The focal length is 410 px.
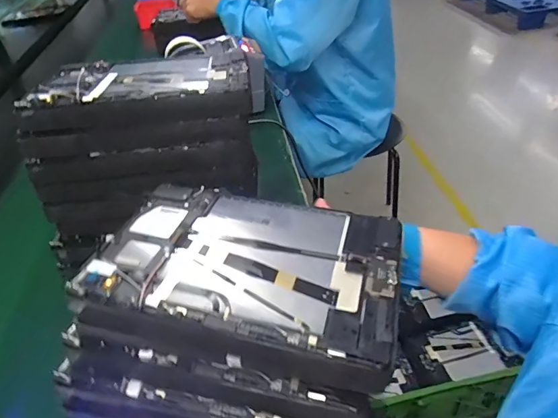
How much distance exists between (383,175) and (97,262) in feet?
4.64

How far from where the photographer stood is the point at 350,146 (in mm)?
1116

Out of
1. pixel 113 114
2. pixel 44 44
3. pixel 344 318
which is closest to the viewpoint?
pixel 344 318

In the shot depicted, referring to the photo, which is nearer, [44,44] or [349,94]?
[349,94]

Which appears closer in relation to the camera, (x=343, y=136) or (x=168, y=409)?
(x=168, y=409)

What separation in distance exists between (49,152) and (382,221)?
34.9 centimetres

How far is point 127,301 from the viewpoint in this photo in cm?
29.7

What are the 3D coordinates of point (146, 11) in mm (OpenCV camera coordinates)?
(-440, -657, 1324)

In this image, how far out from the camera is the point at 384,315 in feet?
0.92

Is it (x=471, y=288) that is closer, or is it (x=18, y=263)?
(x=471, y=288)

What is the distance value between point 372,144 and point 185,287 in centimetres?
94.7

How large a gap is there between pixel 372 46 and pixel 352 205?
80.8 cm

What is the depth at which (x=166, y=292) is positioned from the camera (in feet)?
0.98

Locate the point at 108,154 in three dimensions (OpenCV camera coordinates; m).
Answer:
(-0.183, -0.059, 0.435)

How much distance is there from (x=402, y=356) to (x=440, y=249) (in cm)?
65.4

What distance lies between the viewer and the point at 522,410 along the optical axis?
0.27 meters

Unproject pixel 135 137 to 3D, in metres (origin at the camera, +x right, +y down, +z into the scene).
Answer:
(-0.153, -0.076, 0.430)

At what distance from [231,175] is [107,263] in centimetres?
18.7

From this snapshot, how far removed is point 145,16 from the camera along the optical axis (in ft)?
4.33

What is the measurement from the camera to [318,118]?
1105mm

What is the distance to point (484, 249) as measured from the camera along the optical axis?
39.5cm

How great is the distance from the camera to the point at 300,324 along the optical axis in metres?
0.28

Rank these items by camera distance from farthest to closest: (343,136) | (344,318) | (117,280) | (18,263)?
1. (343,136)
2. (18,263)
3. (117,280)
4. (344,318)
